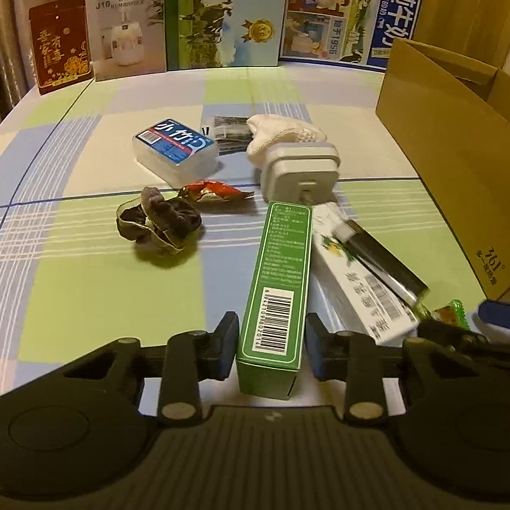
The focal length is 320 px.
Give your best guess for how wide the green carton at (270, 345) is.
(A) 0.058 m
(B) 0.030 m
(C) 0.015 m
B
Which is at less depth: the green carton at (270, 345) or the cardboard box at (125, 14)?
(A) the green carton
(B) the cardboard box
A
